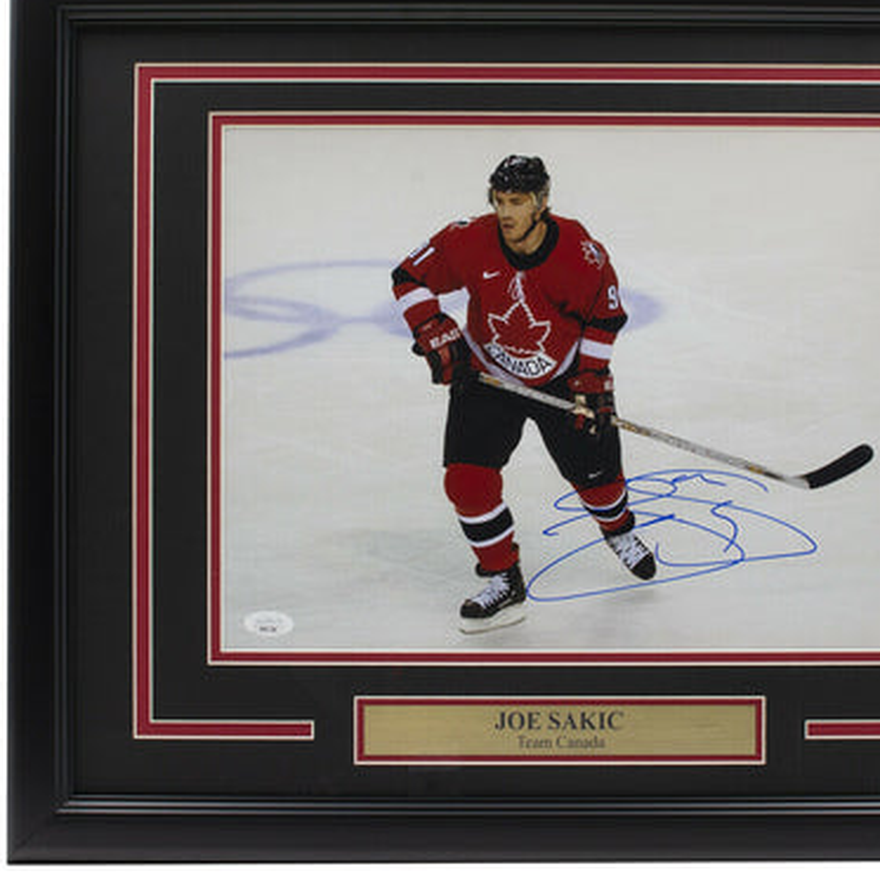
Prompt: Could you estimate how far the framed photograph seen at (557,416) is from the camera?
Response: ~66.3cm

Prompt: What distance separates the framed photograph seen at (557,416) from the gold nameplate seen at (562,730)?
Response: ~15.9cm

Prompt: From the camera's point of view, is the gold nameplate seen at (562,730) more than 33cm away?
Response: yes

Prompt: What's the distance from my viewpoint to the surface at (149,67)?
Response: ~65.1cm

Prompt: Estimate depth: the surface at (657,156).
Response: ~65.2cm

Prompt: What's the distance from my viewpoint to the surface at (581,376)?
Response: ~65.9cm

